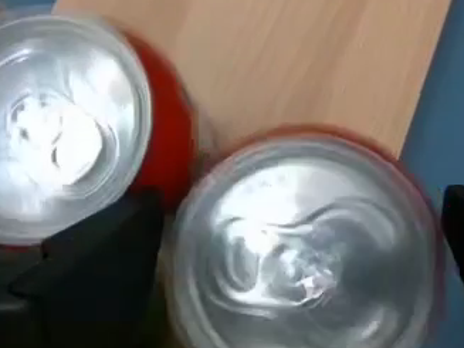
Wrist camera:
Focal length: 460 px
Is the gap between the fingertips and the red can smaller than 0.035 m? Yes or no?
yes
